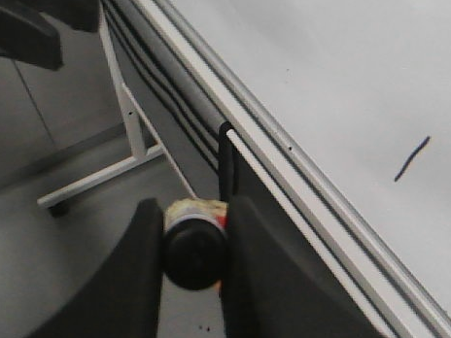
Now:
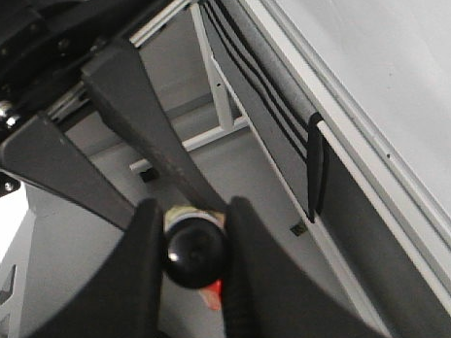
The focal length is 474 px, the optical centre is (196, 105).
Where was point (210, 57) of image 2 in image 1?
[121, 84]
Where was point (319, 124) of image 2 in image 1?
[228, 133]
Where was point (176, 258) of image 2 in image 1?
moved
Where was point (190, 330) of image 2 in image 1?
out of view
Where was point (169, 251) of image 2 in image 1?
moved
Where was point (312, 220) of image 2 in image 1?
hidden
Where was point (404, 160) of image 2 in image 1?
[304, 150]
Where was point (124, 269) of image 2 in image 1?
on the gripper
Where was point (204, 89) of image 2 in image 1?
[116, 120]
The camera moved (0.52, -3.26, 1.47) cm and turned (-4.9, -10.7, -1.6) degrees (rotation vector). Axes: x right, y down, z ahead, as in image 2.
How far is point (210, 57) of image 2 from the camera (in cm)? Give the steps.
Match in image 1: (121, 84)
Lens distortion: small
With the camera's turn undone = (121, 84) rotated by (4.9, 10.7, 1.6) degrees = (211, 43)
Disparity in y = 43 - 57 = -14 px
Pixels from centre = 43 - 105 = -62 px
Depth = (focal length * move down - pixels from centre * move ahead) / disparity = (474 * (-3.26) - (-62) * 1.47) / (-14) = (-1545.24 - (-91.14)) / (-14) = -1454.1 / (-14) = 103.9 cm
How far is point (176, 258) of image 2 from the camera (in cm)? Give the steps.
Match in image 1: it moved, so can't triangulate
Depth by eye: about 9.3 cm
